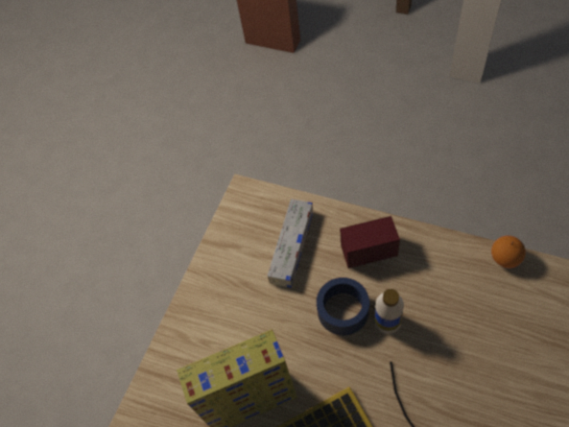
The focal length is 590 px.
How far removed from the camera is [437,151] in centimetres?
228.0

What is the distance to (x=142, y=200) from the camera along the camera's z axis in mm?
2298

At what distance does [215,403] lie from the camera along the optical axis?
0.942 meters

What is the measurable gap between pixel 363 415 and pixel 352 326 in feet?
0.526

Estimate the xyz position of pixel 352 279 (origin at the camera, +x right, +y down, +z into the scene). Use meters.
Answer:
(0.134, 0.130, 1.159)

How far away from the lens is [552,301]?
114.2 cm

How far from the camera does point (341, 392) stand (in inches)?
42.50

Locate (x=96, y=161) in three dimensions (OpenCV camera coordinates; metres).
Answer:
(-0.753, -0.207, 2.421)

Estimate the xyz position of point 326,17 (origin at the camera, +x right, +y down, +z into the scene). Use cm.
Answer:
(19.5, -89.8, 273.7)

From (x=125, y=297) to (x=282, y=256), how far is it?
1048mm

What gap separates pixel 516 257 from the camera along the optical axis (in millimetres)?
1144

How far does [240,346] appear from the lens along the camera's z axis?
3.056ft

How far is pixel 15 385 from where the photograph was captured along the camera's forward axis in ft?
6.428

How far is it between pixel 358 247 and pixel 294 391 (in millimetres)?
305

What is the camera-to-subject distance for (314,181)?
2262mm
